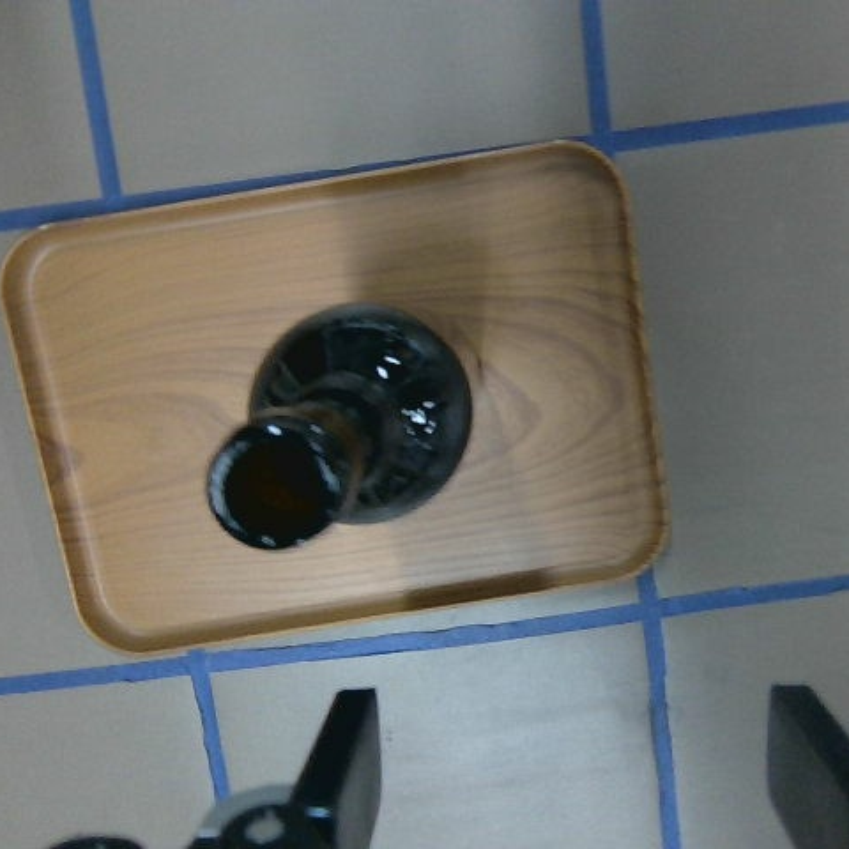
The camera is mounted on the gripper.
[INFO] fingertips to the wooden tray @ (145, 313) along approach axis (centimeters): 25.8
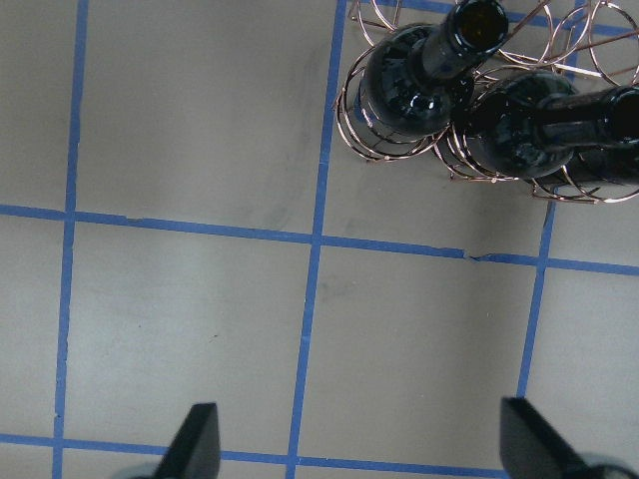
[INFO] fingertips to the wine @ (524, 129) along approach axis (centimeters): 14.1
